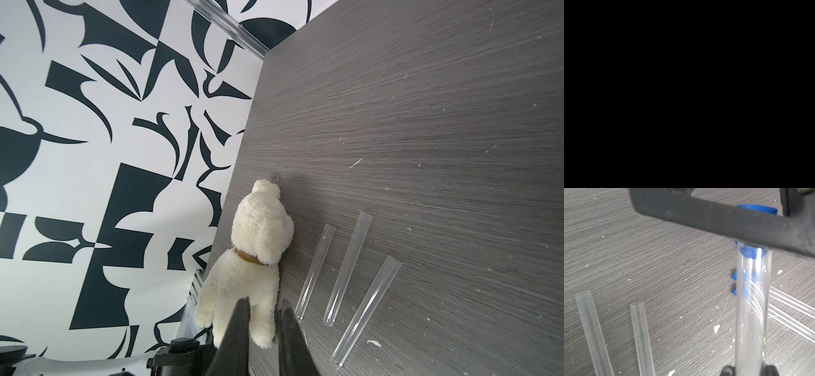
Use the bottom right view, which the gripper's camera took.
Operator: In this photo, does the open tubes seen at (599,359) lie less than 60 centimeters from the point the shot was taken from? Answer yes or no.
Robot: yes
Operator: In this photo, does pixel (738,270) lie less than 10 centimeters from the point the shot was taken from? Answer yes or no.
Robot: yes
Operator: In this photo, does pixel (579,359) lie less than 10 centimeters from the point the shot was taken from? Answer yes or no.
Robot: no
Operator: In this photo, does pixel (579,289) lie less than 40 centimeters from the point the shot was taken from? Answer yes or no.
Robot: yes
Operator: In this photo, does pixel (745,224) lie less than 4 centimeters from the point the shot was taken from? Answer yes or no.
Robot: no
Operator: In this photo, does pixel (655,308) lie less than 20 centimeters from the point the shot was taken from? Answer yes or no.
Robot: no
